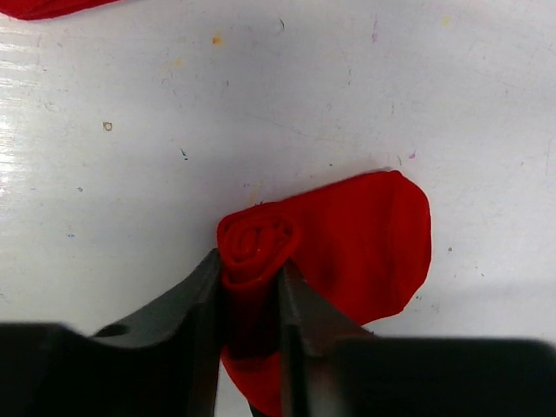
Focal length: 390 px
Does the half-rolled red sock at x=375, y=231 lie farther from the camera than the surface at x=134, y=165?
yes

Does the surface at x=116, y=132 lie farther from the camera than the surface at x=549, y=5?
no

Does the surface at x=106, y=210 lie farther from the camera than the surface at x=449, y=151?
no

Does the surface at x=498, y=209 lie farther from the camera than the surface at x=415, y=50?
yes

